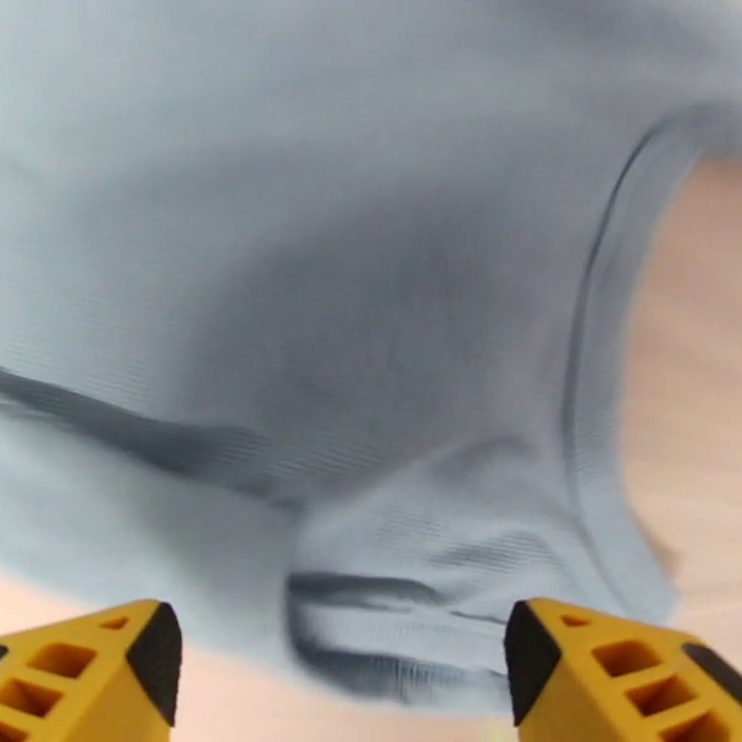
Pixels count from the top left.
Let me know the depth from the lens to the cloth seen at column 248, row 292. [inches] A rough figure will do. 5 inches
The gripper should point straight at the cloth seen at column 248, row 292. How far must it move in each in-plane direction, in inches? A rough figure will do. left by 1 inch / up by 2 inches
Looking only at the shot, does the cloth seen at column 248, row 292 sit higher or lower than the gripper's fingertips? higher
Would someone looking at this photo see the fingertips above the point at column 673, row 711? yes
